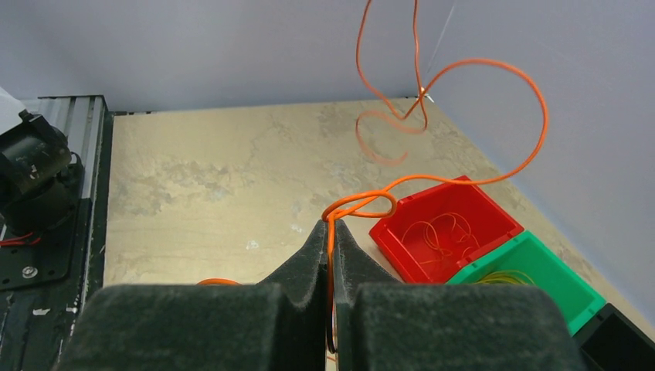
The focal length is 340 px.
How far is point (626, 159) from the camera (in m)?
0.50
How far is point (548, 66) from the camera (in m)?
0.59
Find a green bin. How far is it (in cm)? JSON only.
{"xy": [524, 255], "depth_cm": 47.0}
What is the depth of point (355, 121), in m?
0.73
